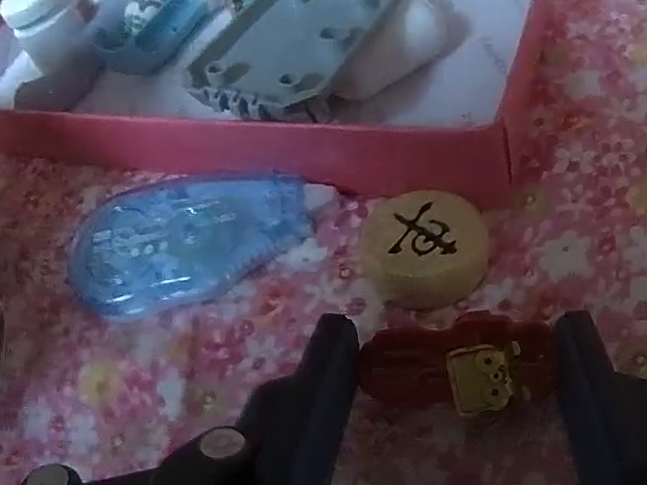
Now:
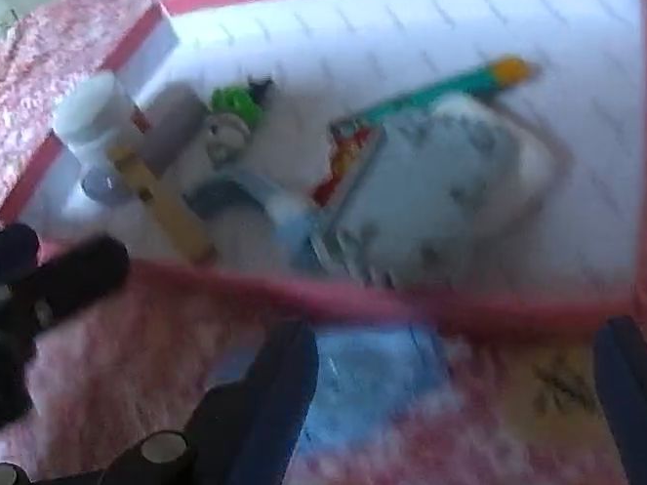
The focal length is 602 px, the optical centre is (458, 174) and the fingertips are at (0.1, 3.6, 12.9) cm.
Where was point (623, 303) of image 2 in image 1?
[486, 131]
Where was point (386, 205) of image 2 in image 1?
[260, 46]
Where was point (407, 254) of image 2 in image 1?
[270, 84]
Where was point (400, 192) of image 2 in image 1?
[276, 36]
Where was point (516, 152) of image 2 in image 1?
[402, 8]
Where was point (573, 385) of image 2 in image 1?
[436, 232]
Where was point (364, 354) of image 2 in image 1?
[225, 197]
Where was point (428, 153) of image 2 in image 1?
[312, 5]
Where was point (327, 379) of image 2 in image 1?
[184, 222]
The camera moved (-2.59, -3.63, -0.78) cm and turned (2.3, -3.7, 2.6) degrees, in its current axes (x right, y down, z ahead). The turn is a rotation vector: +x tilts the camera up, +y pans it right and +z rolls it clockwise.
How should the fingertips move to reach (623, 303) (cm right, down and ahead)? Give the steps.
In image 1: (486, 131)
Lens distortion: small
Without the rotation = (486, 131) rotated by (-2.3, 3.7, -2.6) degrees = (524, 153)
Shift in y = 153 − 303 = -150 px
Pixels from centre = 153 − 174 = -21 px
Depth = (focal length × move down − pixels from centre × move ahead) ÷ shift = (602 × (-3.63) − (-21) × (-0.78)) ÷ (-150) = (-2185.26 − 16.38) ÷ (-150) = -2201.64 ÷ (-150) = 14.7 cm
Right of the camera ≈ 4.2 cm
Down from the camera ≈ 3.3 cm
From the fingertips = (right, down, depth) − fingertips = (4.2, 3.3, 14.7) − (0.1, 3.6, 12.9) = (4.1, -0.3, 1.8) cm
Between the fingers? no
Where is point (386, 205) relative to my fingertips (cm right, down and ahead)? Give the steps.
In image 1: (260, 46)
Lens distortion: small
Without the rotation = (260, 46) rotated by (-2.3, 3.7, -2.6) degrees = (299, 81)
Shift in y = 81 − 205 = -124 px
Pixels from centre = 81 − 174 = -93 px
Depth = (focal length × move down − pixels from centre × move ahead) ÷ shift = (602 × (-3.63) − (-93) × (-0.78)) ÷ (-124) = (-2185.26 − 72.54) ÷ (-124) = -2257.8 ÷ (-124) = 18.2 cm
Right of the camera = (x − centre x) × depth ÷ focal length = (386 − 458) × 18.2 ÷ 602 = -2.2 cm
Down from the camera = (y − centre y) × depth ÷ focal length = (205 − 174) × 18.2 ÷ 602 = 0.9 cm
From the fingertips = (right, down, depth) − fingertips = (-2.2, 0.9, 18.2) − (0.1, 3.6, 12.9) = (-2.3, -2.7, 5.3) cm
Between the fingers? no
